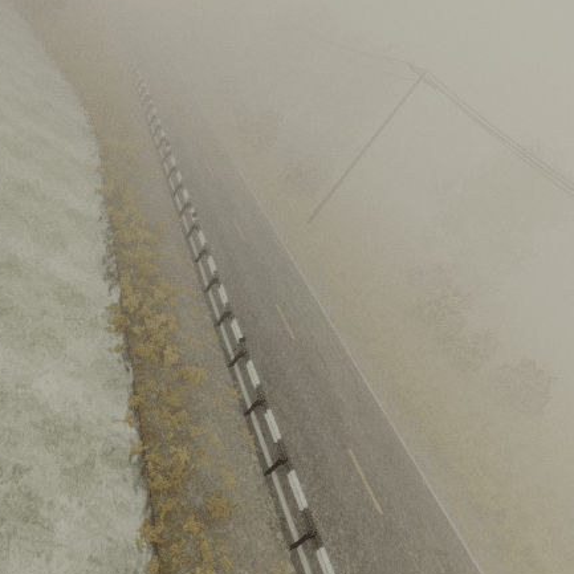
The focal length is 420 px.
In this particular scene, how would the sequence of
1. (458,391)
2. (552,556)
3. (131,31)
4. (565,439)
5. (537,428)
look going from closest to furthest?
(552,556), (458,391), (537,428), (565,439), (131,31)

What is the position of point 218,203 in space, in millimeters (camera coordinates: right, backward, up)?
(-4242, -25269, 4946)

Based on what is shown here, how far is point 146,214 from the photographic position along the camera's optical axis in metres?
19.7

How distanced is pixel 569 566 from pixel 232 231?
68.1 feet

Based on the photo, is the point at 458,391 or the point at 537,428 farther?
the point at 537,428

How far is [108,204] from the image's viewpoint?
1876 centimetres

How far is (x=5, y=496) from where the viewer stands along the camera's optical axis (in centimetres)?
809

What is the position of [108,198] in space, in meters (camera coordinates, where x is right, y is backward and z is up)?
(-8.45, -19.18, 4.15)

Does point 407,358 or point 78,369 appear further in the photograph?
point 407,358

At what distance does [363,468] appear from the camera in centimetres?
1450

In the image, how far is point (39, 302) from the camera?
12.5 metres

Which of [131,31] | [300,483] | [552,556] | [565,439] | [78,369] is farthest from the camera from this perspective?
[131,31]

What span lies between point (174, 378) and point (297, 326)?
7.76 metres

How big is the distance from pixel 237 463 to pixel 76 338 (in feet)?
20.2

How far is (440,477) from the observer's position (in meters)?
17.2

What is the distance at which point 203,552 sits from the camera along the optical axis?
362 inches

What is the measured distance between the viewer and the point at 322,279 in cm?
2654

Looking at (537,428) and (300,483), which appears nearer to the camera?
(300,483)

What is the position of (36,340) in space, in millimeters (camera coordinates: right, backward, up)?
(-7286, -11430, -1542)

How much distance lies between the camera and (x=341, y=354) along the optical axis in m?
20.0
